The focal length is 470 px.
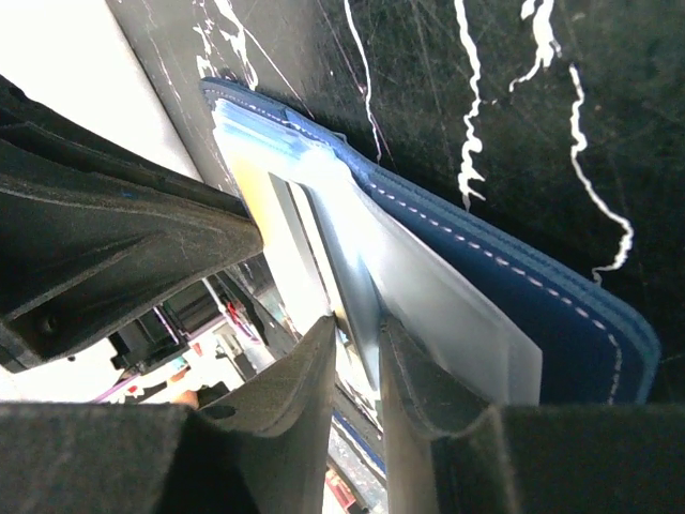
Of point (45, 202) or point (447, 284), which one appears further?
point (45, 202)

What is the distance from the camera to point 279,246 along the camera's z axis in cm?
15.8

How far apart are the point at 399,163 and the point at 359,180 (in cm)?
1.0

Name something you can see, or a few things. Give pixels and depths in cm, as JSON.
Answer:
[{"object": "card holder", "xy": [549, 311], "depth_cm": 7.5}]

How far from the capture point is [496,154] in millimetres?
72

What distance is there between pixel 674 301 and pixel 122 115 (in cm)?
26.2

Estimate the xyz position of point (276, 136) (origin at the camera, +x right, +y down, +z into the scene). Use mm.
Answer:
(-18, -33, 127)

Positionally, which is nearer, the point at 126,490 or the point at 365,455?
the point at 126,490

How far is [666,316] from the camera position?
62mm

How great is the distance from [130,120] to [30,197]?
0.489 ft

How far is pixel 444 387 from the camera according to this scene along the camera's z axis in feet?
0.279

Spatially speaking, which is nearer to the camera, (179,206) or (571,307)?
(571,307)

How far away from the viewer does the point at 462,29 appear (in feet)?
0.209

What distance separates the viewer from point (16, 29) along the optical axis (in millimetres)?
211

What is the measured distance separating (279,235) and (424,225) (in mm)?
74

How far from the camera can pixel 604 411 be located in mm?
32

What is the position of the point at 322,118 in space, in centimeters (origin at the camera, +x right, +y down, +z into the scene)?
(-0.5, -3.4, 11.3)

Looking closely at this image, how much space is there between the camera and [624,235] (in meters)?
0.060
